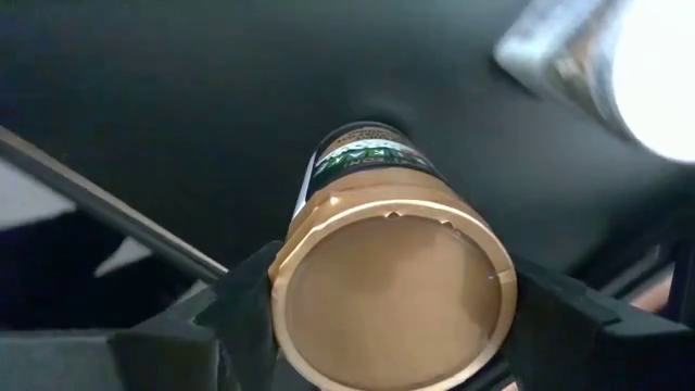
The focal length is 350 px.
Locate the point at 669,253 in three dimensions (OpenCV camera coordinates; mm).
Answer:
(168, 30, 184)

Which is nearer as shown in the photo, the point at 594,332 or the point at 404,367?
the point at 594,332

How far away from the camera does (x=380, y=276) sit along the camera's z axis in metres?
0.084

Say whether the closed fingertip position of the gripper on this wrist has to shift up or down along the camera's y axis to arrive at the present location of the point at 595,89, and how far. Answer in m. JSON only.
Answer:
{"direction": "up", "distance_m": 0.046}

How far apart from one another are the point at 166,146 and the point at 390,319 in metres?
0.195

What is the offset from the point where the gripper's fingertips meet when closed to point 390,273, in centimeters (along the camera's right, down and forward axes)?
(-0.1, 0.0, -2.5)

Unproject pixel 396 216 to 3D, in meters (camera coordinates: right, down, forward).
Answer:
(0.010, 0.004, 0.078)

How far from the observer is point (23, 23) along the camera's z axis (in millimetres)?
202

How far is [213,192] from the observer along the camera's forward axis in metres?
0.233

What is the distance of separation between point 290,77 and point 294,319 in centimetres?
14.6

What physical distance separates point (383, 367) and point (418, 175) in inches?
1.99

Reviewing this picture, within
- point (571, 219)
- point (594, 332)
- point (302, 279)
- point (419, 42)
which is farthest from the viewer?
point (571, 219)

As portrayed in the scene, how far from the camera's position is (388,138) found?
0.140 m

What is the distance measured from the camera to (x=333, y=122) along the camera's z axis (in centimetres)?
20.0

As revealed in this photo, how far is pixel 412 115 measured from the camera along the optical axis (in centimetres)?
19.2

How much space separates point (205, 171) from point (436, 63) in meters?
0.154

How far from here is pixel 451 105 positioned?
0.187 meters

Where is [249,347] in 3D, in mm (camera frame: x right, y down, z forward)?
(-22, 32, 75)

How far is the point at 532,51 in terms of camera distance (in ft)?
0.400

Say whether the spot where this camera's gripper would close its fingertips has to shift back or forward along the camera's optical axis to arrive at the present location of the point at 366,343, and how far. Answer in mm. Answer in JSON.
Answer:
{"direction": "back", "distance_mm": 21}

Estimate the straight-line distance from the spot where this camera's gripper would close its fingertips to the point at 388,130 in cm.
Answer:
8.0

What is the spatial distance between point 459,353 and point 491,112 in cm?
13.6

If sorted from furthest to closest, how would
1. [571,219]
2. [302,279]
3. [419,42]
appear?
1. [571,219]
2. [419,42]
3. [302,279]

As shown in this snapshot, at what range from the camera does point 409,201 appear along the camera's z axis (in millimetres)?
77

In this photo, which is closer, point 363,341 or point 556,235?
point 363,341

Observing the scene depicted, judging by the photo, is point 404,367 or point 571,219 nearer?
point 404,367

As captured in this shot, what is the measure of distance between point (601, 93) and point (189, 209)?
0.766 feet
